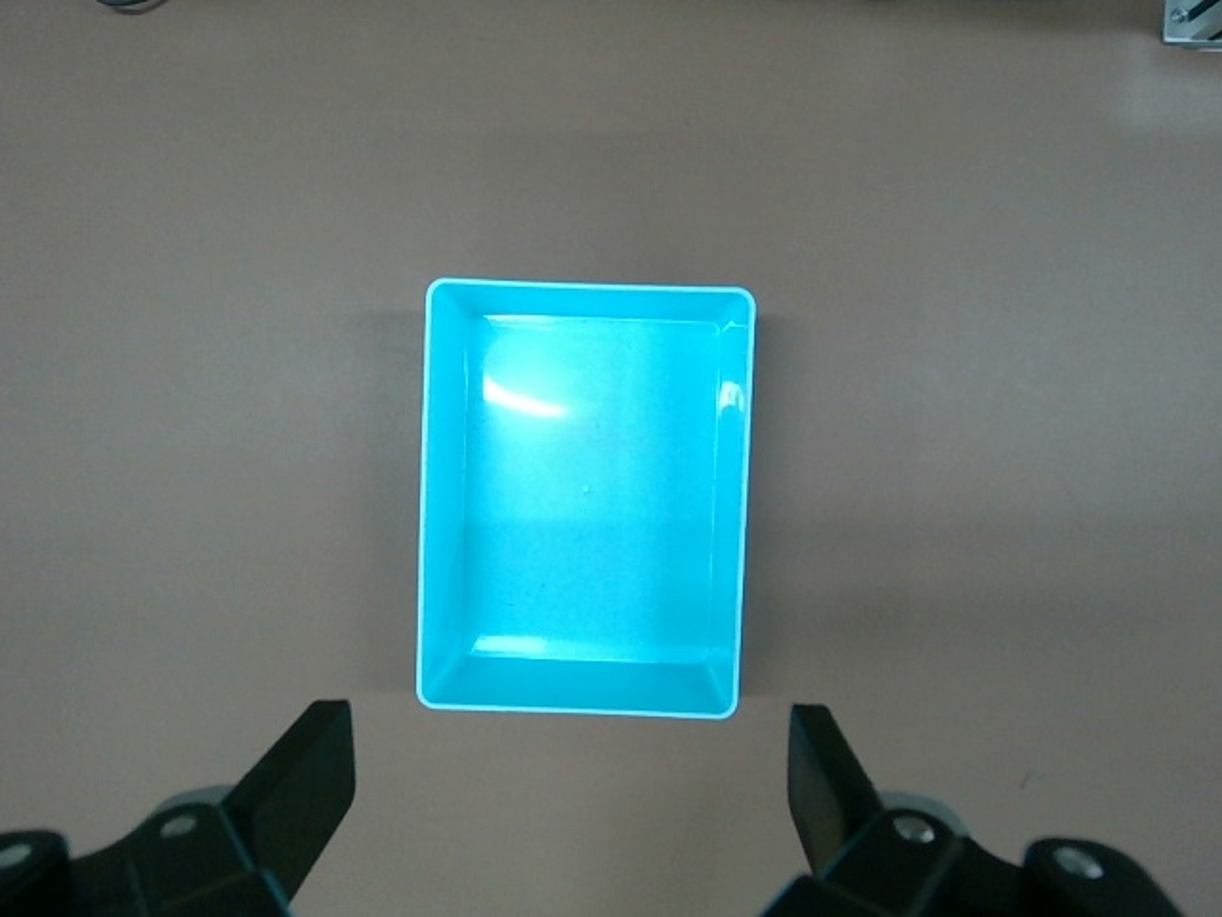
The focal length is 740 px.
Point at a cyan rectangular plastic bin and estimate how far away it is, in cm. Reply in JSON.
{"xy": [583, 472], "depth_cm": 64.7}
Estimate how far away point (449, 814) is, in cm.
65.9
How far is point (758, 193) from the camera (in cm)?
63.6
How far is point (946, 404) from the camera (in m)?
0.64
